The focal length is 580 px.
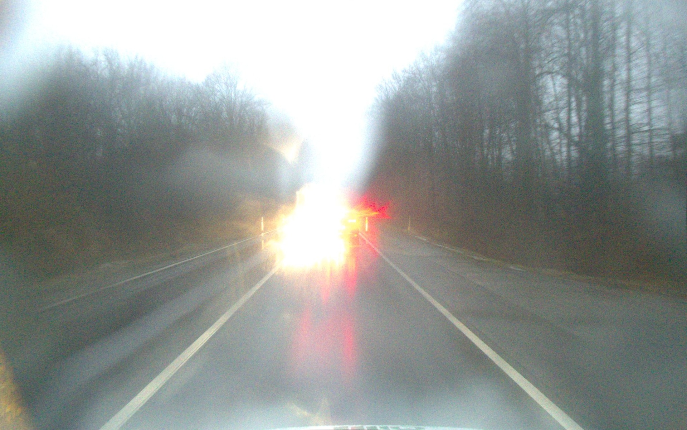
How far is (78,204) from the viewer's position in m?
23.6

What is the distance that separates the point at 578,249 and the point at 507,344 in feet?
49.6

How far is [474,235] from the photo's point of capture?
37.6 meters

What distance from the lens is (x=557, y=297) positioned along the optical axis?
11.7 meters

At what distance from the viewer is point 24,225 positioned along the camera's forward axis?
71.7 ft

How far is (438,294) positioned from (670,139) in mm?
10082

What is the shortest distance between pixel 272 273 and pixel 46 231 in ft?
32.4

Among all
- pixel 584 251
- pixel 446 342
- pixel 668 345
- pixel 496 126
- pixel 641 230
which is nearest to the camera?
pixel 446 342

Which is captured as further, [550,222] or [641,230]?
[550,222]

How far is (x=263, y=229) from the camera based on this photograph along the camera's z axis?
149ft

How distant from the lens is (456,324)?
8487 millimetres

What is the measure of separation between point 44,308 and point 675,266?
48.3 feet

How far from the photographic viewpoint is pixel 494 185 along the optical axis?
116ft

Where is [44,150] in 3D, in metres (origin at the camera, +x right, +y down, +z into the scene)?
(-13.52, -2.58, 25.65)

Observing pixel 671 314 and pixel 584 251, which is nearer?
pixel 671 314

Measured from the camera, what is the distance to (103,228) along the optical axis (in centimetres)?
2635

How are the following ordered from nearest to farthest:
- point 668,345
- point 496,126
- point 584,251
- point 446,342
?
point 446,342 < point 668,345 < point 584,251 < point 496,126

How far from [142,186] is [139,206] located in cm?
334

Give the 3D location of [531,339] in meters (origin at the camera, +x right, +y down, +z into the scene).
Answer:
(2.30, 1.54, 7.30)

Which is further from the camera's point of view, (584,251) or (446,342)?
(584,251)

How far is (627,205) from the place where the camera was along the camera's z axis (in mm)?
16824

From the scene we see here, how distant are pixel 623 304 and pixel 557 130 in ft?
45.9

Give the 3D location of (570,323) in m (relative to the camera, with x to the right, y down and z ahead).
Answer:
(3.43, 1.65, 8.95)
